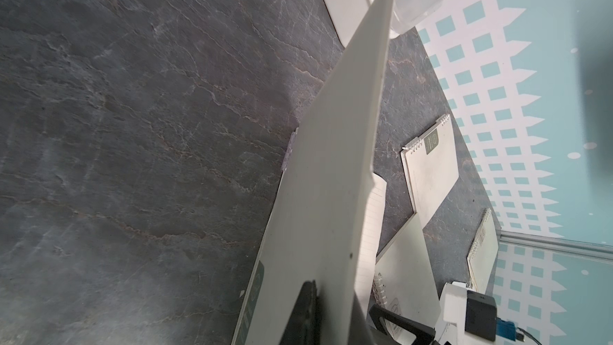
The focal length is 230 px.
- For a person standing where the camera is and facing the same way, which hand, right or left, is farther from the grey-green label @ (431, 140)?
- Left.
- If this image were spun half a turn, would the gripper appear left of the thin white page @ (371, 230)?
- No.
